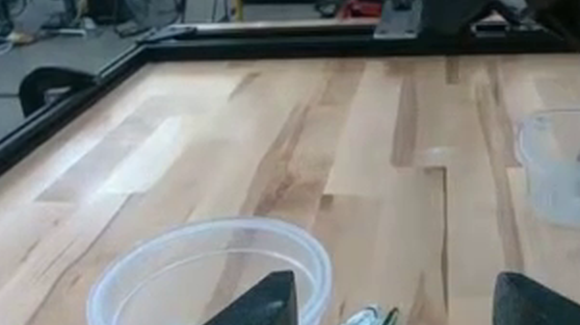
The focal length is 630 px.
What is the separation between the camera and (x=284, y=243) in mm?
381

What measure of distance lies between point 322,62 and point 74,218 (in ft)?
1.035

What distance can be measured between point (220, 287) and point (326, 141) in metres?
0.180

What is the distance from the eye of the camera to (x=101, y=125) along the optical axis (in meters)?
0.573

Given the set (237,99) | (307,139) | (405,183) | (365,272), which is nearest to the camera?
(365,272)

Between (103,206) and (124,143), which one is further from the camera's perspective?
(124,143)

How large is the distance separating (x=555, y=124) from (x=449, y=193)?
99mm

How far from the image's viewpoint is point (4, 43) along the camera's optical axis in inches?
136.75

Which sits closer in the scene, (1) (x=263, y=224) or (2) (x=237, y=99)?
(1) (x=263, y=224)

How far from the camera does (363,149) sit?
1.572ft

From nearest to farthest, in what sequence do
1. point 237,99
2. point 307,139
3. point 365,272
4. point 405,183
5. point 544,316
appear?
point 544,316 < point 365,272 < point 405,183 < point 307,139 < point 237,99

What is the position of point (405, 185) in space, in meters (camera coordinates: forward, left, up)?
(0.424, -0.080, -0.016)

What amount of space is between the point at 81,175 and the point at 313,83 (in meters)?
0.231

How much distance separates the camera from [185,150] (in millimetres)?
509

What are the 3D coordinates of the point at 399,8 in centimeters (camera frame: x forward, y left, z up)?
(75.2, -13.3, 18.5)

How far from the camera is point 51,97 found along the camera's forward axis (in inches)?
25.05

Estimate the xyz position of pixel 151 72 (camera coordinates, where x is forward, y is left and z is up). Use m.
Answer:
(0.687, 0.147, 0.096)

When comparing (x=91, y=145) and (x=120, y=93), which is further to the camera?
(x=120, y=93)

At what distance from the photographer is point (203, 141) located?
52.0 centimetres

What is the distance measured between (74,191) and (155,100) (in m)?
0.162

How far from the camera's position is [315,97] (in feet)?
1.890

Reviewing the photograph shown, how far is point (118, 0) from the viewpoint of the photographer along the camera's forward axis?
351.7 centimetres

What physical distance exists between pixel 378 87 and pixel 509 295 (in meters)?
0.495
